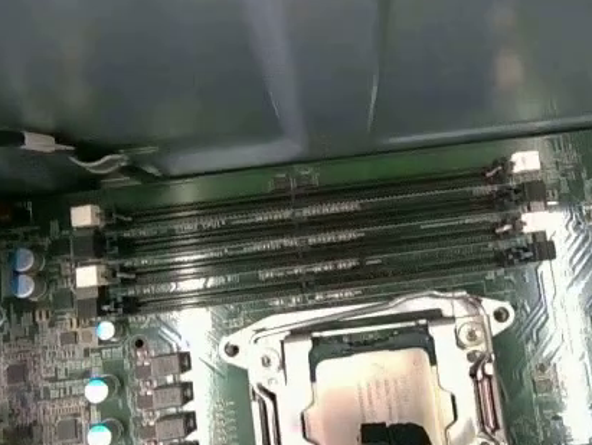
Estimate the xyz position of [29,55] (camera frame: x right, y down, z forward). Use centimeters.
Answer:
(-5.7, -3.6, 12.8)

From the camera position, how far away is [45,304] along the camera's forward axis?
8.20 inches

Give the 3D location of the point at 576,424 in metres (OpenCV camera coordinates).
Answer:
(0.096, 0.069, 0.186)

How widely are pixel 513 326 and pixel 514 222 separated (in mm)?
37

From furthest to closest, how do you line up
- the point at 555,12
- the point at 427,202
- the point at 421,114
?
1. the point at 427,202
2. the point at 421,114
3. the point at 555,12

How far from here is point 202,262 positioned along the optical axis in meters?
0.20

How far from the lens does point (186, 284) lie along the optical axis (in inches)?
8.03

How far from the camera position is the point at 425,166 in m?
0.20

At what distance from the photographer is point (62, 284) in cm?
20.9

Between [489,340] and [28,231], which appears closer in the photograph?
[489,340]

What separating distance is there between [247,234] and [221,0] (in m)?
0.10

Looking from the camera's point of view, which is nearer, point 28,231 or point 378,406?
point 378,406

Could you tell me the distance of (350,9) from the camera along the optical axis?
4.44 inches

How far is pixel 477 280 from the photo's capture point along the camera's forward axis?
7.71 inches

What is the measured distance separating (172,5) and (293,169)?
101 millimetres

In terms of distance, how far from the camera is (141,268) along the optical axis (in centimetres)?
20.3

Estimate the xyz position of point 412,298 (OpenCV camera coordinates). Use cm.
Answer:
(4.1, 2.6, 19.5)

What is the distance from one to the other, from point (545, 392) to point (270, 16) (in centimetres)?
15.3

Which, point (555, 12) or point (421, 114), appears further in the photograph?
point (421, 114)

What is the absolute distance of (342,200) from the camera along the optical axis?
0.20 meters

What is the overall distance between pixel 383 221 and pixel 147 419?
106mm

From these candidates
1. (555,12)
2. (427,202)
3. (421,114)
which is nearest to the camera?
(555,12)

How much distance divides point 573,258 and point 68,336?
180 millimetres
